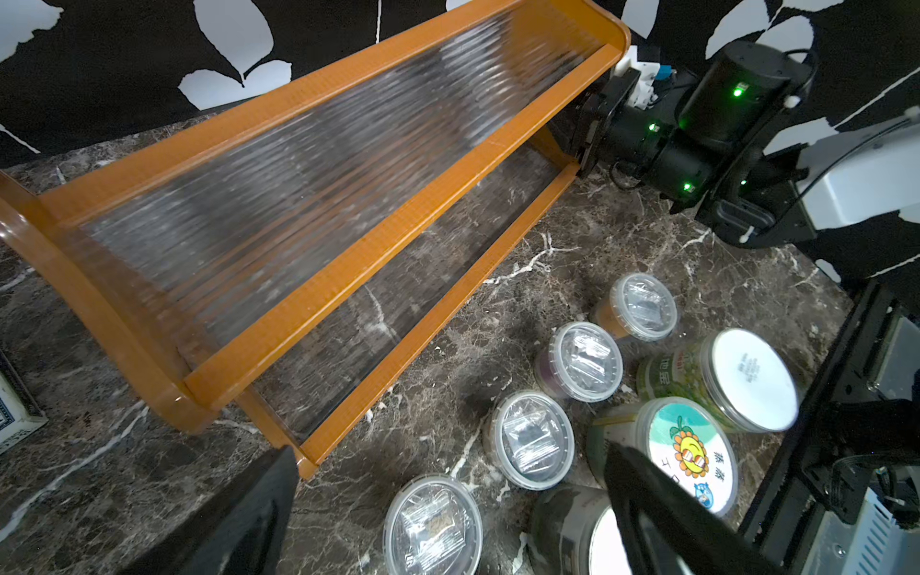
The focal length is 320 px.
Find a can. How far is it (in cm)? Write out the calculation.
Location: (726, 372)
Edge pixels: (709, 412), (742, 329)
Size in the image = sqrt((742 - 709)^2 + (412 - 329)^2) = 89 px
Physical size ≈ 8.1 cm
Depth = focal length * physical size / size in the image = 320 * 8.1 / 89 = 29.1 cm
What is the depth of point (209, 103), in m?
0.42
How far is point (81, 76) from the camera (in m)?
0.33
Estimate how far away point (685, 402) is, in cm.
27.8
